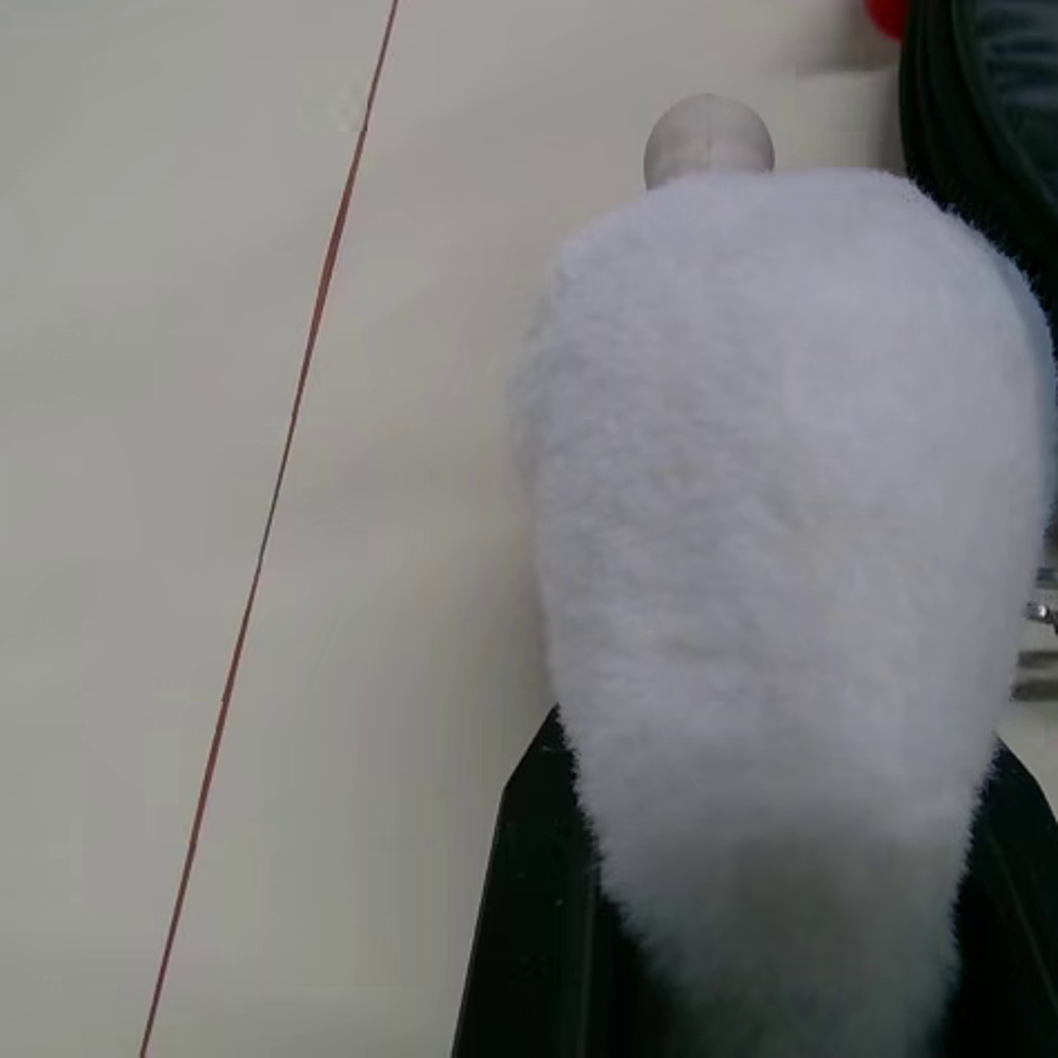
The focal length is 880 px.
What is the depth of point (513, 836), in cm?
6.6
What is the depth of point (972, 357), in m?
0.062
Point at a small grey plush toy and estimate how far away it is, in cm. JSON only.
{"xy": [782, 395], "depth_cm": 5.8}
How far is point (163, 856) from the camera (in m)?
0.151
